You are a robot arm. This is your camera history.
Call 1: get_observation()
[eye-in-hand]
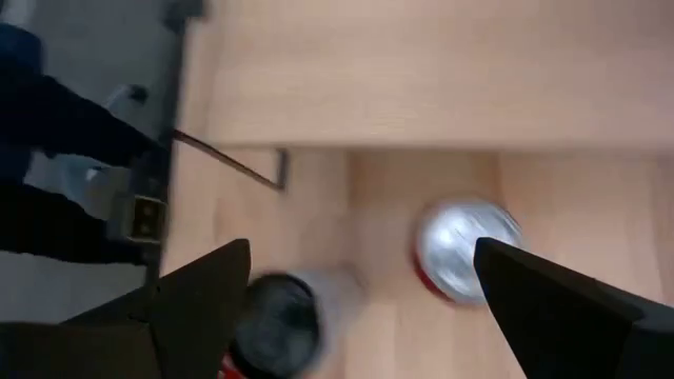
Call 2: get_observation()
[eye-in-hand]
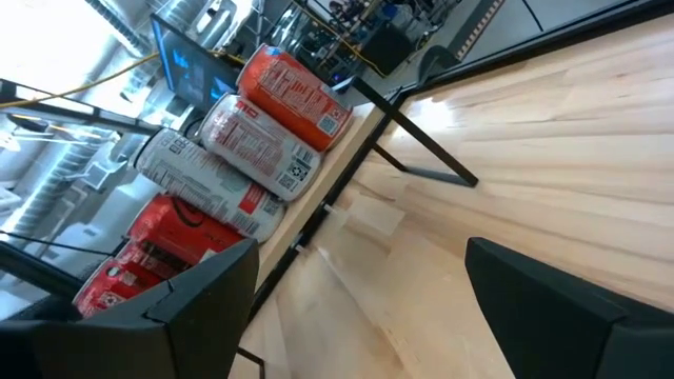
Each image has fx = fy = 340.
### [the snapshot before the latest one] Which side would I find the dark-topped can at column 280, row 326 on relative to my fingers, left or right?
I'd say left.

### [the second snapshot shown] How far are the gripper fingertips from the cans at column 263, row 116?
The cans at column 263, row 116 is 274 mm away.

